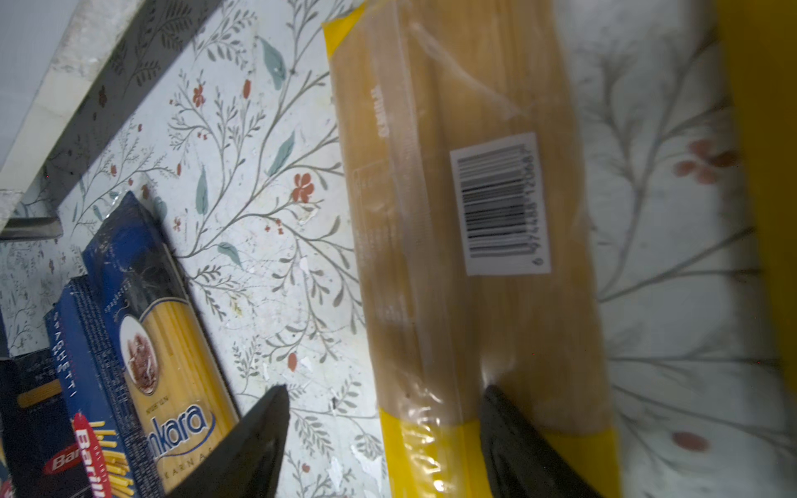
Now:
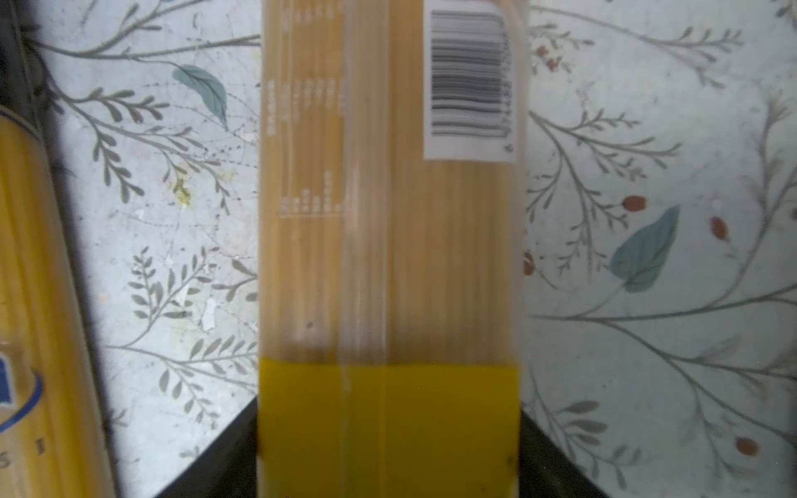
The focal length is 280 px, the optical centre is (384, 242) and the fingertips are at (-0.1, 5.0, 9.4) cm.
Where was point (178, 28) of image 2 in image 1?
[212, 225]
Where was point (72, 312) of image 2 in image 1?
[218, 380]
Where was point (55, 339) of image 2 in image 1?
[214, 395]
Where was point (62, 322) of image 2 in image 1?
[215, 386]
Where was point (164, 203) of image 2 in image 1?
[234, 318]
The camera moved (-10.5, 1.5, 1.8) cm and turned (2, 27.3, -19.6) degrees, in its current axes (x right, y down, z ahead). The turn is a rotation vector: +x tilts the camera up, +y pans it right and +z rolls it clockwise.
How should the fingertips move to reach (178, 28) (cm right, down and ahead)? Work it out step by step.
In image 1: (212, 225)
Lens distortion: small
Corrected for the turn = (212, 225) rotated by (-2, -27.3, 19.6) degrees = (-42, 104)
Disparity in x = -42 − 178 = -220 px
Pixels from centre = -42 − 384 = -426 px
Depth = (focal length × move right − pixels from centre × move ahead) / disparity = (280 × (-10.5) − (-426) × 1.8) / (-220) = (-2940 − (-766.8)) / (-220) = -2173.2 / (-220) = 9.9 cm
Right of the camera ≈ -7.3 cm
Down from the camera ≈ -7.1 cm
From the fingertips = (right, down, depth) − fingertips = (-7.3, -7.1, 9.9) − (-0.1, 5.0, 9.4) = (-7.2, -12.1, 0.5) cm
Between the fingers? no
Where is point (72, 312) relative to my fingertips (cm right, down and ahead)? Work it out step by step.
In image 1: (218, 380)
Lens distortion: small
Corrected for the turn = (218, 380) rotated by (-2, -27.3, 19.6) degrees = (-158, 351)
Disparity in x = -158 − 72 = -230 px
Pixels from centre = -158 − 384 = -542 px
Depth = (focal length × move right − pixels from centre × move ahead) / disparity = (280 × (-10.5) − (-542) × 1.8) / (-230) = (-2940 − (-975.6)) / (-230) = -1964.4 / (-230) = 8.5 cm
Right of the camera = (x − centre x) × depth / focal length = (72 − 384) × 8.5 / 280 = -9.5 cm
Down from the camera = (y − centre y) × depth / focal length = (312 − 242) × 8.5 / 280 = 2.1 cm
From the fingertips = (right, down, depth) − fingertips = (-9.5, 2.1, 8.5) − (-0.1, 5.0, 9.4) = (-9.4, -2.9, -0.9) cm
Between the fingers? no
